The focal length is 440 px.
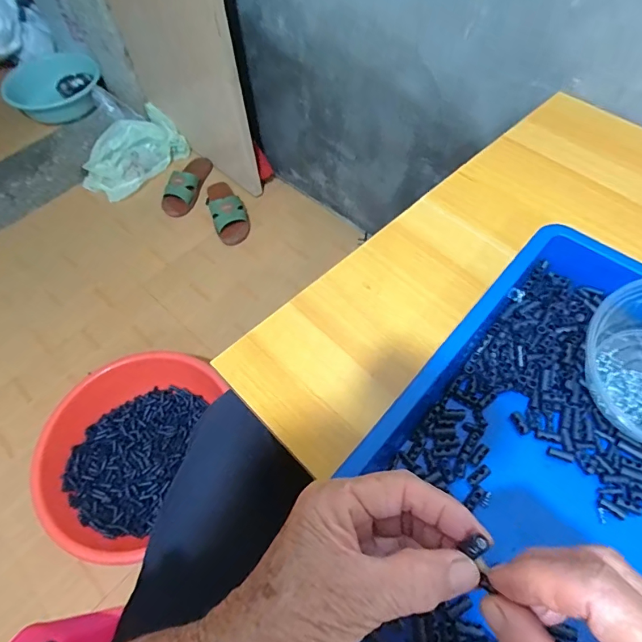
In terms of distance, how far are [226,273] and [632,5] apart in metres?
0.889

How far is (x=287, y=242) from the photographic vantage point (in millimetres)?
1177

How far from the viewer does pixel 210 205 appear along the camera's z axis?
45.38 inches

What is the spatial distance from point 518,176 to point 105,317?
0.884m

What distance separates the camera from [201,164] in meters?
1.267

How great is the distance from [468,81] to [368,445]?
24.79 inches

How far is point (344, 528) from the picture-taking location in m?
0.209

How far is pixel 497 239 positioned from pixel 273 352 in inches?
10.47

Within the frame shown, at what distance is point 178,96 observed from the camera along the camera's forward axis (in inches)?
50.42

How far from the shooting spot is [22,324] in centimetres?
93.2

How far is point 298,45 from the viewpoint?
0.887 meters

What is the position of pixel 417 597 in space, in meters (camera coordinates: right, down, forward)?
(0.041, 0.117, 0.187)

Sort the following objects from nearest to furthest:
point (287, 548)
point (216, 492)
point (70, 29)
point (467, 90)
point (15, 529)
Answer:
point (287, 548), point (216, 492), point (467, 90), point (15, 529), point (70, 29)

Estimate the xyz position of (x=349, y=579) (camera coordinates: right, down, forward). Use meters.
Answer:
(0.012, 0.111, 0.189)

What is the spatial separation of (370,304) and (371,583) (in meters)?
0.278

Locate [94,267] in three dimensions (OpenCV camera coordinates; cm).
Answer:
(-52.6, -12.3, 102.5)

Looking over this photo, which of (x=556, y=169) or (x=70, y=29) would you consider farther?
(x=70, y=29)

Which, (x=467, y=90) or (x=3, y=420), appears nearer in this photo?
(x=467, y=90)

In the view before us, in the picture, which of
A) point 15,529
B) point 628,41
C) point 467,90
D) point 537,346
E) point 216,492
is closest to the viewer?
point 537,346

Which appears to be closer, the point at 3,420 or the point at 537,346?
the point at 537,346

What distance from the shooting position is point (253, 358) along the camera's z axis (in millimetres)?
400

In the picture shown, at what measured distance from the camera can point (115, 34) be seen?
1.163m

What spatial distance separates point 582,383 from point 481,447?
10.2cm
